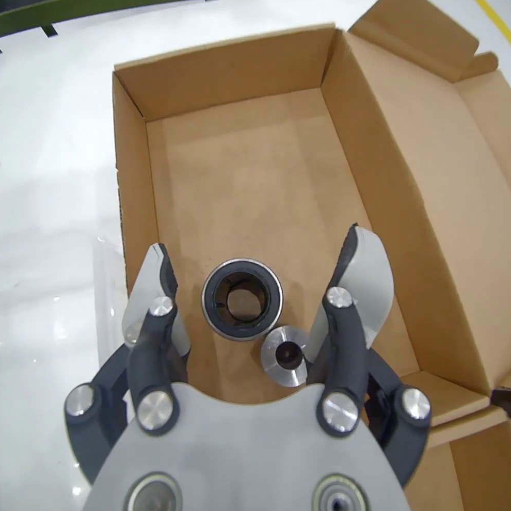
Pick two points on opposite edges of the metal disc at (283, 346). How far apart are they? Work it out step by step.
Physical size ≈ 3.7 cm
Edge pixels: (283, 385), (284, 325)
Size in the image = √((284 - 283)² + (385 - 325)²) = 60 px
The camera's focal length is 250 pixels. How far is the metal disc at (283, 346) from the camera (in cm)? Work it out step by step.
Depth = focal length × physical size / size in the image = 250 × 3.7 / 60 = 15.4 cm
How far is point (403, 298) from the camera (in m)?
0.20
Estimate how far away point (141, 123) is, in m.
0.25
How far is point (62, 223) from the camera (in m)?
0.24
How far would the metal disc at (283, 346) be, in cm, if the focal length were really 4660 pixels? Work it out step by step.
Depth = focal length × physical size / size in the image = 4660 × 3.7 / 60 = 287.4 cm
